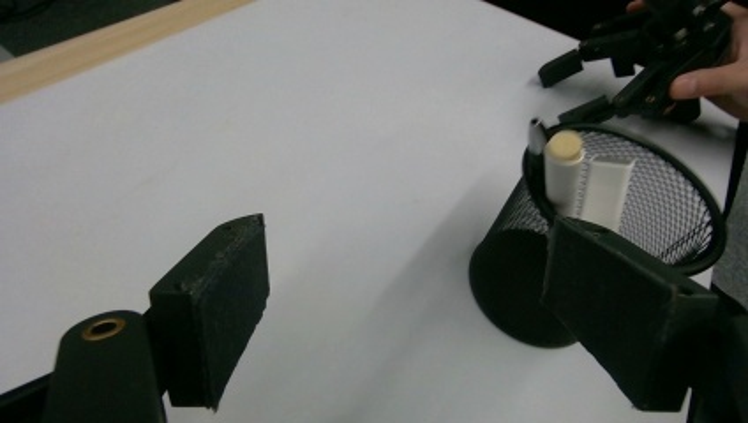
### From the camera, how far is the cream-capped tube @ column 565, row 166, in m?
0.141 m.

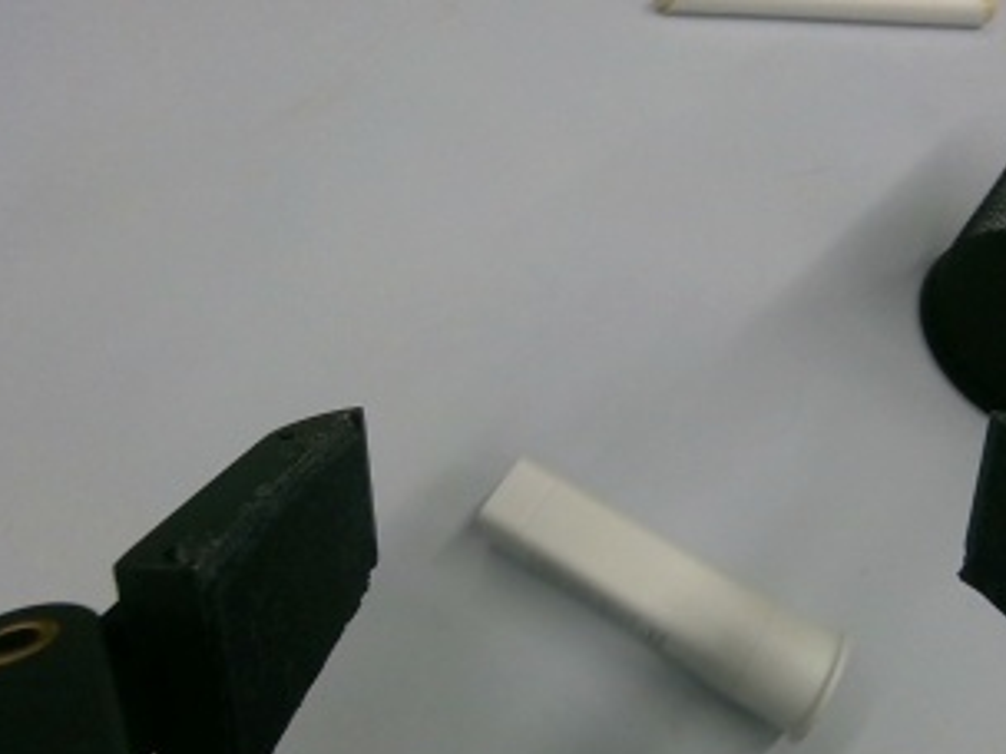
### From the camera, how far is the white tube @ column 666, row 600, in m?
0.163 m.

